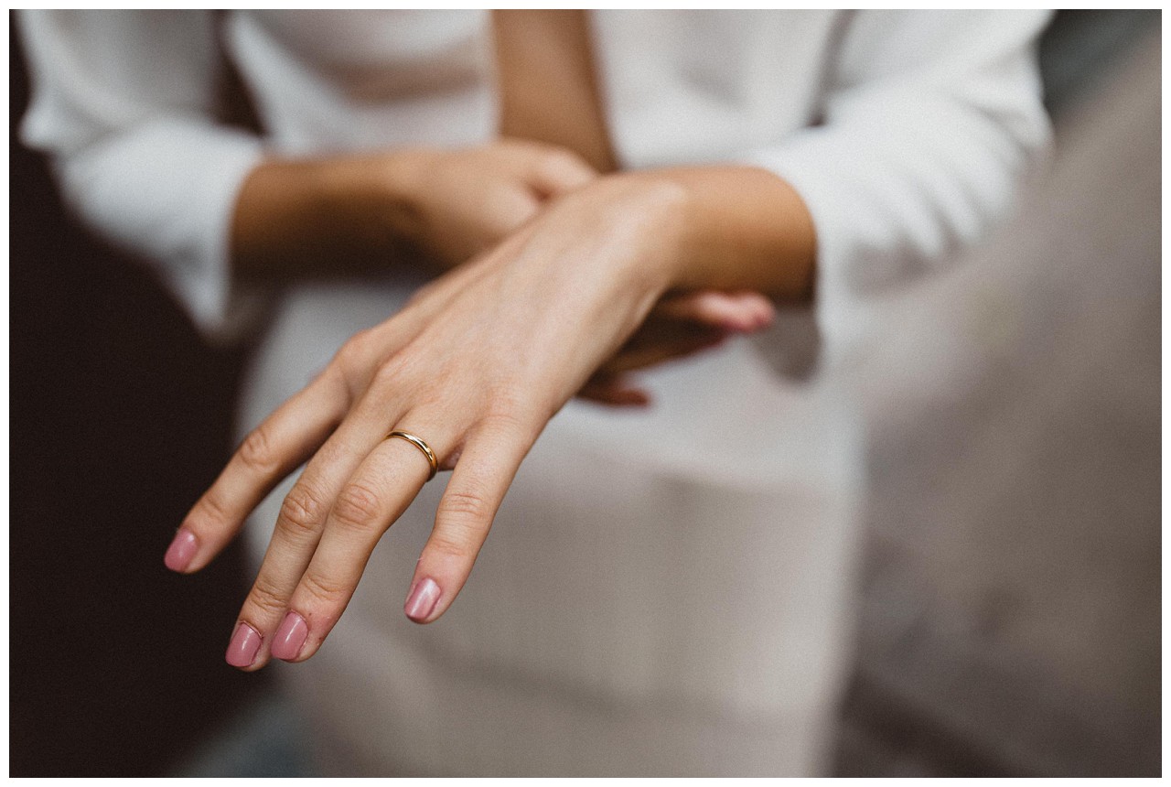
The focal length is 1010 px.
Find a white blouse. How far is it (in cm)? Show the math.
Position in the image: (666, 95)
Edge pixels: (27, 116), (1046, 123)
Apparent span = √((1046 - 27)² + (123 - 116)²) = 1019 px
Actual span ≈ 45.0 cm
Distance from the camera = focal length · actual span / apparent span = 1010 · 45.0 / 1019 = 44.6 cm
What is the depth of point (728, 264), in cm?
40.6
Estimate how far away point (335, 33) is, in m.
0.432
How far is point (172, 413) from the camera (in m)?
0.618
